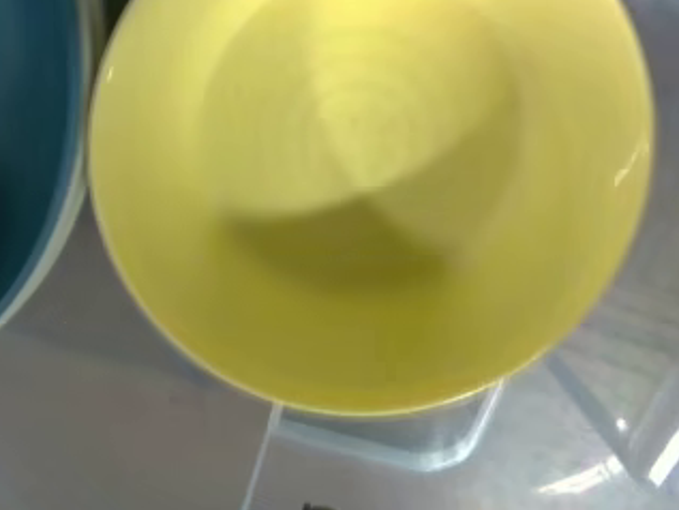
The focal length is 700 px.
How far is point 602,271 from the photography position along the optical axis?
0.560 ft

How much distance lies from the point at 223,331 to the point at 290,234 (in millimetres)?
37

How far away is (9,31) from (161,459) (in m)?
0.17

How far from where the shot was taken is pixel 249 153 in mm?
196

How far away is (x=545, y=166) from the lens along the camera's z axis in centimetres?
18.7

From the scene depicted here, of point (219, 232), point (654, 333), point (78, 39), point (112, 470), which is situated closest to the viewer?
point (78, 39)

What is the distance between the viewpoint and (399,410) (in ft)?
0.58

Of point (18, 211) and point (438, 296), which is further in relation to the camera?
point (438, 296)

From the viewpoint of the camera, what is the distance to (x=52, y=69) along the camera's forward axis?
0.530ft

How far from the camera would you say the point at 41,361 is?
24.8 centimetres

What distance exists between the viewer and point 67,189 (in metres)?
0.16

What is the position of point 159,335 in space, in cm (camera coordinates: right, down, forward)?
(-6.5, 2.9, 24.5)

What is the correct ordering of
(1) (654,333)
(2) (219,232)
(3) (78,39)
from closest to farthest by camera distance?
(3) (78,39), (2) (219,232), (1) (654,333)

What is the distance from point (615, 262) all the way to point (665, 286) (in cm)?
8.2

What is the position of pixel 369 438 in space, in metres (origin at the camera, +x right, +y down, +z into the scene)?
(0.011, 0.069, 0.260)

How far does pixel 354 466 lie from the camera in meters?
0.27

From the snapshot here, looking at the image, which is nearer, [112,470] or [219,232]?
[219,232]

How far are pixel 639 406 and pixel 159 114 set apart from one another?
0.19 m

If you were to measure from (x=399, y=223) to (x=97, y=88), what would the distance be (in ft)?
0.30

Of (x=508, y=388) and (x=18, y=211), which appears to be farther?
(x=508, y=388)

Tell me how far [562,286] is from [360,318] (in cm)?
5.4

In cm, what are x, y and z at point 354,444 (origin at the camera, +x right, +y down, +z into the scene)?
(0.5, 7.2, 26.2)

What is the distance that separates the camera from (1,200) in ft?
0.59
